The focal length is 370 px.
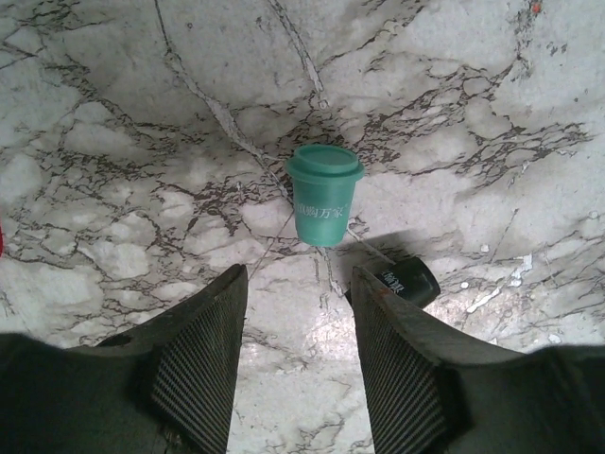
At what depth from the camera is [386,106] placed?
0.18m

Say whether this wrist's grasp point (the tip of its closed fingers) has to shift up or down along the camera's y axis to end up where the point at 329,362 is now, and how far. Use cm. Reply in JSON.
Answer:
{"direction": "down", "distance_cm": 6.5}

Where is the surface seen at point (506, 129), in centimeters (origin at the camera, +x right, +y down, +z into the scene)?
(10.3, -5.0, 18.5)

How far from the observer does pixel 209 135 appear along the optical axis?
0.19m

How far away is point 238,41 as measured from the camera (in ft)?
0.57

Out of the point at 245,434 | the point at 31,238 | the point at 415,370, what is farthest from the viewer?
the point at 245,434

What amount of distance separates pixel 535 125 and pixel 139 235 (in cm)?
21.6

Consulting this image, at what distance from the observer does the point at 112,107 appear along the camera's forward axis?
18.5 centimetres

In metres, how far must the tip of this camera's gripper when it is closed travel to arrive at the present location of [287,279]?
0.06

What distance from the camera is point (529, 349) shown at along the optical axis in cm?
22.2

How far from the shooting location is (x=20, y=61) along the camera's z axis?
179 mm

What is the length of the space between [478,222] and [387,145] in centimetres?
6.6

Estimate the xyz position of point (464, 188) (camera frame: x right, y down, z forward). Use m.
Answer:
(0.085, -0.021, 0.194)

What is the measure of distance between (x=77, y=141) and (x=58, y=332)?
0.12 metres

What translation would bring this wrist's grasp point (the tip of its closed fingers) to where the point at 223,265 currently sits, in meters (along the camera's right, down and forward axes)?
(-0.038, 0.003, 0.059)

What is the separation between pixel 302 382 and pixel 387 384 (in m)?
0.16

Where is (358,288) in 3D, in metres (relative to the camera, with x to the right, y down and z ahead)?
(0.020, 0.021, 0.129)

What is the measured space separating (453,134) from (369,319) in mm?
122

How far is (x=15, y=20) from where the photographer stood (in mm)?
174

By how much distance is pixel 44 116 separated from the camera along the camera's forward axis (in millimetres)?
187

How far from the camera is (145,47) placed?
0.580 feet

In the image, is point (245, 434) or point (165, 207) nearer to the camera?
point (165, 207)

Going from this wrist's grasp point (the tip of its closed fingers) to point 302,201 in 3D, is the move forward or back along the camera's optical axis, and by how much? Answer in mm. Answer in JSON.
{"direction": "forward", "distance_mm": 22}

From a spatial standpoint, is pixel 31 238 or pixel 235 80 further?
pixel 31 238

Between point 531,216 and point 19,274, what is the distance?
29.1cm

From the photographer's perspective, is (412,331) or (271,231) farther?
(271,231)

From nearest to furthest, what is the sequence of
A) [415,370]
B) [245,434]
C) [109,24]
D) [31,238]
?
[415,370] → [109,24] → [31,238] → [245,434]
